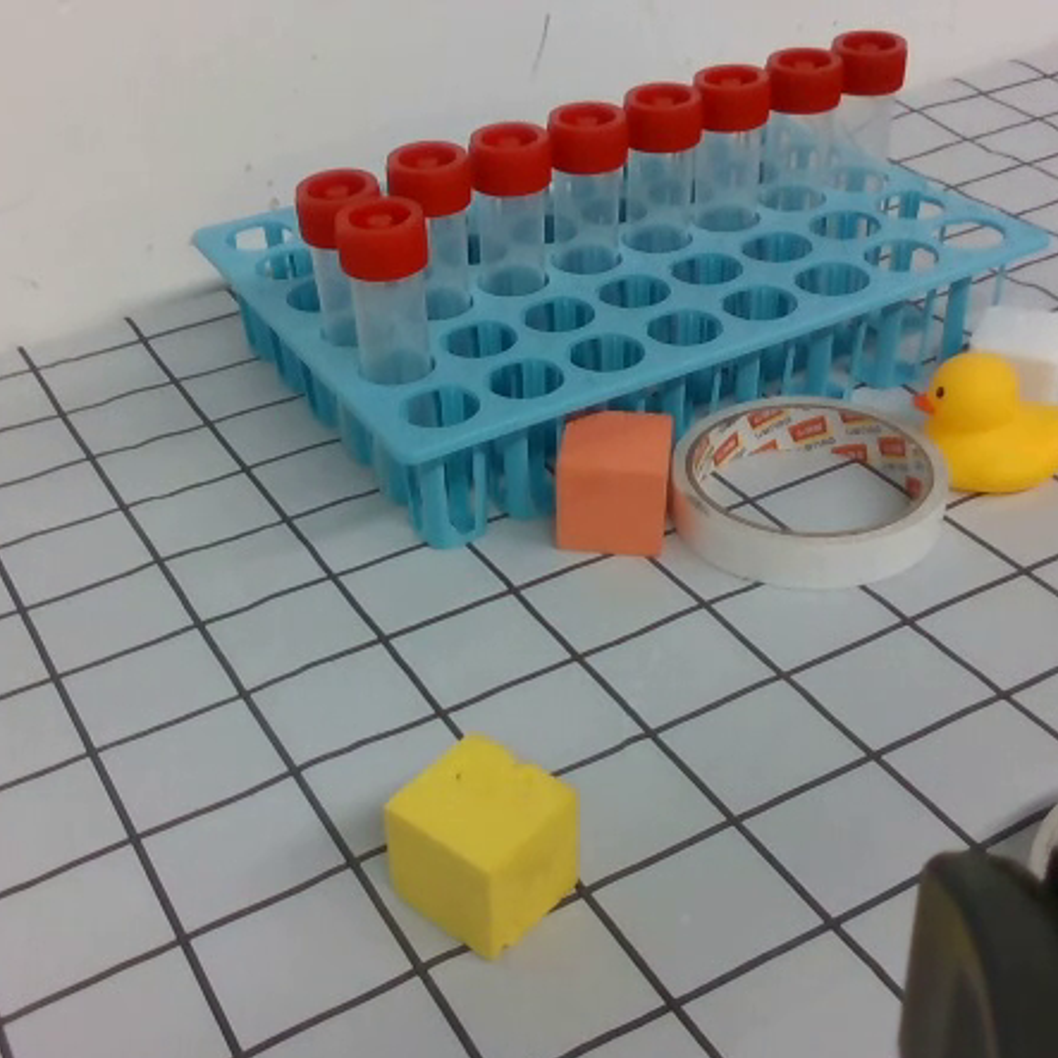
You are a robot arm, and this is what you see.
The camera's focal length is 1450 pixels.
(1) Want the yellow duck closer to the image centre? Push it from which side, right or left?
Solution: right
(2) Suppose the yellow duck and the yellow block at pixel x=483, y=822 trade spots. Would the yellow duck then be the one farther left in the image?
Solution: yes
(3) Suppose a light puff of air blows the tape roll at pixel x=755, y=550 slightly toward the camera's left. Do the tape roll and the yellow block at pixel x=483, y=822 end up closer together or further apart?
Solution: closer together
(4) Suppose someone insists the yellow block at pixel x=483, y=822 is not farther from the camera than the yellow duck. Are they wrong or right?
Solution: right
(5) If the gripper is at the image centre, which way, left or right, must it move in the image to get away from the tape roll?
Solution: left
